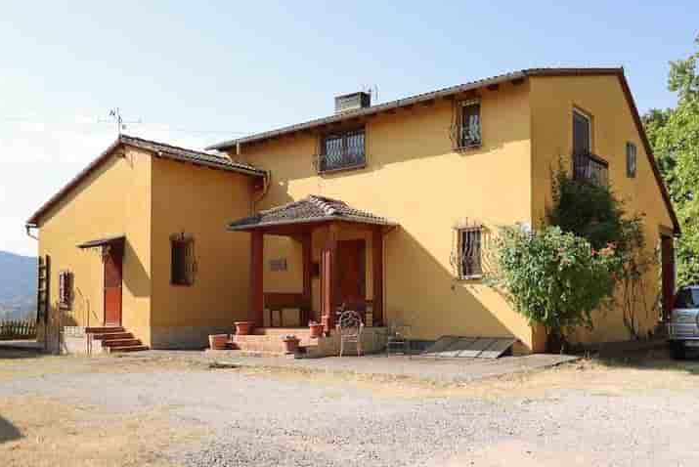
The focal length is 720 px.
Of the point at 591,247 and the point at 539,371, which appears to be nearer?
the point at 539,371

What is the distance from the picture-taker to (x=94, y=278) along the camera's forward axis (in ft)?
62.9

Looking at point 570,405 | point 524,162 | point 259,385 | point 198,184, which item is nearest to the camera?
point 570,405

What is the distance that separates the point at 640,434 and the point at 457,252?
362 inches

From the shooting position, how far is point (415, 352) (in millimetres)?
15893

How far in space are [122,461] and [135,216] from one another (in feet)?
41.5

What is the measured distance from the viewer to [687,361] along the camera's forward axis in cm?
1442

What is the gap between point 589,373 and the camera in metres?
12.3

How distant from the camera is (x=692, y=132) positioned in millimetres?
26553

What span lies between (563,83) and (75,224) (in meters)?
13.4

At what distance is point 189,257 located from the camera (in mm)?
18170

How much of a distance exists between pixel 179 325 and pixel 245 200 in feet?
13.7

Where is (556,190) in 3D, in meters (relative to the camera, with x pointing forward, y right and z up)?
(15.95, 4.61, 0.97)

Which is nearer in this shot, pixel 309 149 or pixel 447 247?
pixel 447 247

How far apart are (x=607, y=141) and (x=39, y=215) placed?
644 inches

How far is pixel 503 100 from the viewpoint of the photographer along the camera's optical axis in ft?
50.9

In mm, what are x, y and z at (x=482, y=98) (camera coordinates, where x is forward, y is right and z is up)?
(15844, 2937, 2991)

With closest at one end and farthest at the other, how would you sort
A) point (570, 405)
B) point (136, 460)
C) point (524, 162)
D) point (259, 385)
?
point (136, 460) → point (570, 405) → point (259, 385) → point (524, 162)

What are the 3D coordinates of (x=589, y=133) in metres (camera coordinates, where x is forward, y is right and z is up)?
(17.97, 6.00, 2.51)

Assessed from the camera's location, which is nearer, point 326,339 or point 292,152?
point 326,339

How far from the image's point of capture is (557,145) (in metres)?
16.2

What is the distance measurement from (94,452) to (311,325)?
9108 millimetres

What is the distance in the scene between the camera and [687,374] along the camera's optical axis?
12.1m
